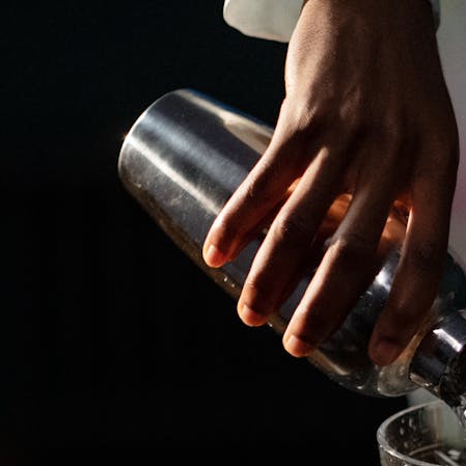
[request] need width of the stainless steel cocktail shaker
Answer in m. Leave out the unit.
[reply] 0.081
[request] How far from the camera would you say the stainless steel cocktail shaker is? Answer in m. Leave out the unit.
[reply] 1.168
